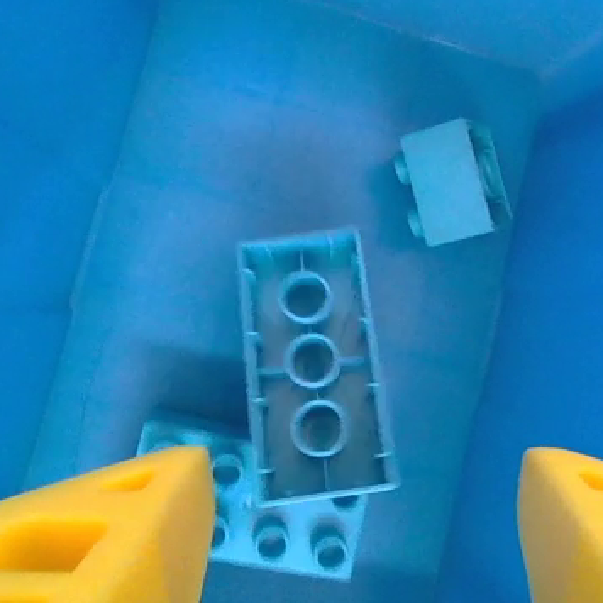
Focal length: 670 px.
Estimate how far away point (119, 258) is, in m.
0.20
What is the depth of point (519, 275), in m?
0.20
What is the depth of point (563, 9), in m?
0.17
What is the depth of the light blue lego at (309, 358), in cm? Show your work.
True size ≈ 6.7 cm
Opposite edges: (293, 238), (328, 496)
Size in the image = √((328 − 293)² + (496 − 238)²) = 260 px
Distance from the camera = focal length × true size / size in the image = 670 × 6.7 / 260 = 17.3 cm
